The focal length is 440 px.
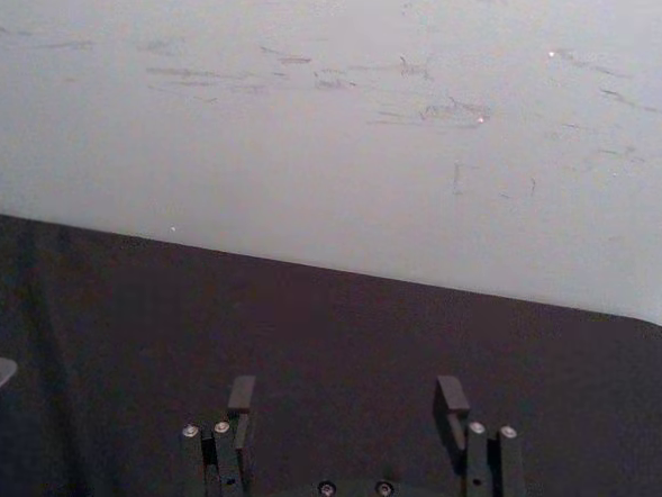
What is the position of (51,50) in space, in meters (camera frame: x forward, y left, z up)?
(0.359, 0.231, 0.164)

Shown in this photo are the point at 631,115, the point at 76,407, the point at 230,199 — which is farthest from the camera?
the point at 230,199

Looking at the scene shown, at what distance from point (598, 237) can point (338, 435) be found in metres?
0.273

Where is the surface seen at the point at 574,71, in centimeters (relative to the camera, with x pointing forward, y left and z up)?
(31.4, -17.3, 12.6)

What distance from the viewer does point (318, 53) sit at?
33.2 cm

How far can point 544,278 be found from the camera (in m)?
0.396

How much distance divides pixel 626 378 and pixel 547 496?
137 mm

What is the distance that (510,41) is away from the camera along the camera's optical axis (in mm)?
310

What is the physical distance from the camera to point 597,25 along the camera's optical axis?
0.298 metres

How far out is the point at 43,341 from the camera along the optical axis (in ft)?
0.978

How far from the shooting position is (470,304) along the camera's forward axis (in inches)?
15.26

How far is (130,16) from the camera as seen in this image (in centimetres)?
33.8

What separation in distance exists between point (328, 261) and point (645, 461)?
273 millimetres

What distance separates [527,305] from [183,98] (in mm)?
346

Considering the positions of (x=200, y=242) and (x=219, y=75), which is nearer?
(x=219, y=75)

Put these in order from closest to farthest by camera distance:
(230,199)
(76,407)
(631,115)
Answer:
(76,407)
(631,115)
(230,199)

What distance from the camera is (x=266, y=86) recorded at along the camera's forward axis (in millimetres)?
349

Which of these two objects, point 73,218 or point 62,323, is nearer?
point 62,323

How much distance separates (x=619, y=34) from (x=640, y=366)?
0.803ft

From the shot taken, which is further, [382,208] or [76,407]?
[382,208]

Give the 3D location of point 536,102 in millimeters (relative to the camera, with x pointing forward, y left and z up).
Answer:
(328, -152, 108)

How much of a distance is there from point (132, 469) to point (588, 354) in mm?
331

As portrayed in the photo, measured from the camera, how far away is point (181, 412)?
265 millimetres
